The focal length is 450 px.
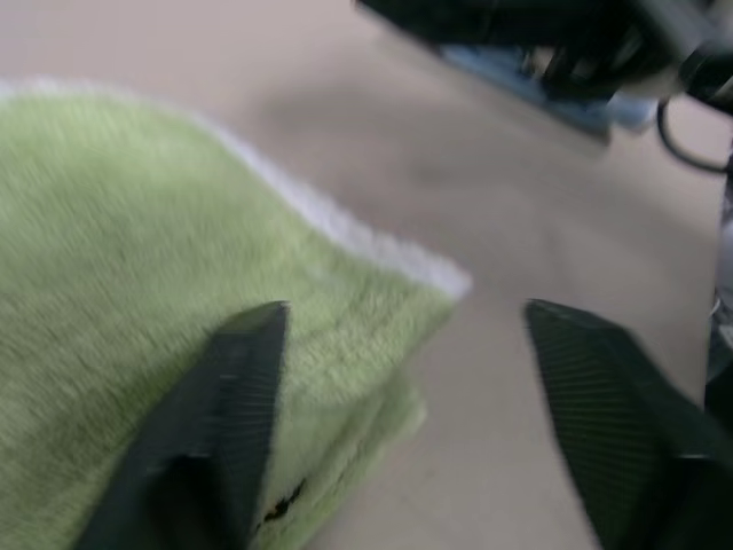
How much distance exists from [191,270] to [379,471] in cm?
8.7

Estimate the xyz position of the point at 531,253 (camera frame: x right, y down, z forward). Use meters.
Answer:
(0.085, -0.012, 0.234)

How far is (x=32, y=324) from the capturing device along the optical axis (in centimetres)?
8.2

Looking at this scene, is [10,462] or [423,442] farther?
[423,442]

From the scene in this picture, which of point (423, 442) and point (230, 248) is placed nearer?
point (230, 248)

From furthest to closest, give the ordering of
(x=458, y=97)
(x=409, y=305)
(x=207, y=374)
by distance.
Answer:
1. (x=458, y=97)
2. (x=409, y=305)
3. (x=207, y=374)

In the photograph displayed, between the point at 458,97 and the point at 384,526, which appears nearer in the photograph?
the point at 384,526

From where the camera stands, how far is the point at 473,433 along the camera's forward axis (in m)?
0.16

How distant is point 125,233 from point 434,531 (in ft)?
0.40

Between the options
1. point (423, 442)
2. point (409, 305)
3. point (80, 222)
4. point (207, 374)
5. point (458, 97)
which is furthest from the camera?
point (458, 97)

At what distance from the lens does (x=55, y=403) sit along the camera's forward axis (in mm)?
78

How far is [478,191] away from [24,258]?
0.21 meters

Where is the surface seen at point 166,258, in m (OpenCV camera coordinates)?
(-0.044, -0.004, 0.099)

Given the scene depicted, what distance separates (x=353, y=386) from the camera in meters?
0.11

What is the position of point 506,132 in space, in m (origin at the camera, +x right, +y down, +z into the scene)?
(0.095, -0.098, 0.306)

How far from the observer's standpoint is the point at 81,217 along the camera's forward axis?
9.7 centimetres

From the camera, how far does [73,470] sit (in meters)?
0.08

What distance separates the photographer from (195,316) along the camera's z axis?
9.5cm

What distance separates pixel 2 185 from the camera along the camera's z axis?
94 mm

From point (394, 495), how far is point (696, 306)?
219 millimetres

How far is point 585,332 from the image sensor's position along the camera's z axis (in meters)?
0.08

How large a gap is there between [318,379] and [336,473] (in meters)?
0.04

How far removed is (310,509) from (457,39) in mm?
150
